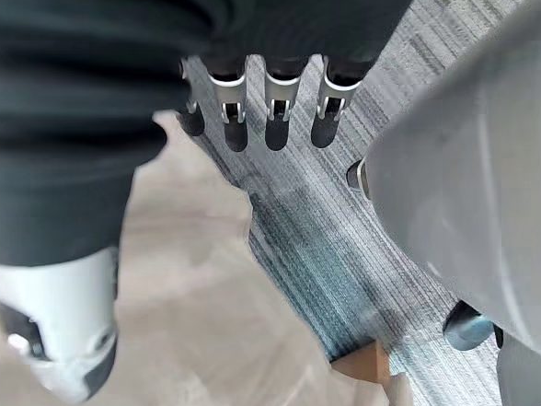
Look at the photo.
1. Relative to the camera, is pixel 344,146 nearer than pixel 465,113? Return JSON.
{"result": false}
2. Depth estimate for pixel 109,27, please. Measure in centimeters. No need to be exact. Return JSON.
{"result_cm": 4}
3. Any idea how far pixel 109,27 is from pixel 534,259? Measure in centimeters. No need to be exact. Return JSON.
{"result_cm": 13}
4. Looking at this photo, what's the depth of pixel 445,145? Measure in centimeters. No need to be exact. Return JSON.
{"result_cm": 13}
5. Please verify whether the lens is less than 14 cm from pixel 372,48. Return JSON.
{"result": true}
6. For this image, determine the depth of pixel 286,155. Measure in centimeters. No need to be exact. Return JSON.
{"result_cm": 60}
